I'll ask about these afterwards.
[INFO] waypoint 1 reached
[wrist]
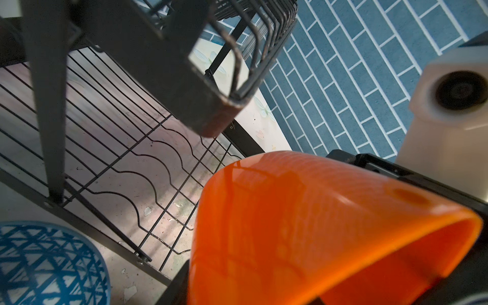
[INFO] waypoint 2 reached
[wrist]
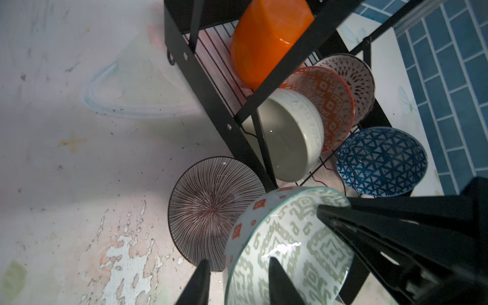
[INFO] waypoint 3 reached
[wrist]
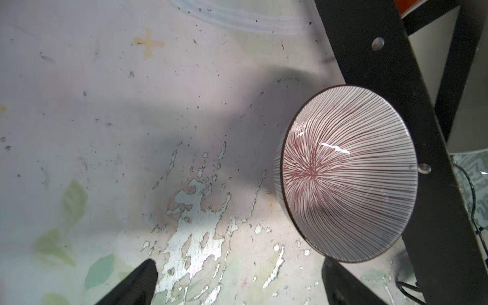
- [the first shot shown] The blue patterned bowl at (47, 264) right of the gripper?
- No.
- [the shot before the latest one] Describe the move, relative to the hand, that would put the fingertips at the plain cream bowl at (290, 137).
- 5.9 centimeters right, 3.1 centimeters up and 11.4 centimeters forward to get there.
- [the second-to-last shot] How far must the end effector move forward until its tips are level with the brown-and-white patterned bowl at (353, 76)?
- 20.2 centimeters more.
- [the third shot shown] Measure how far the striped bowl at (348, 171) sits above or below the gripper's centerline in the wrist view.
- Target offset 1.3 centimeters up.
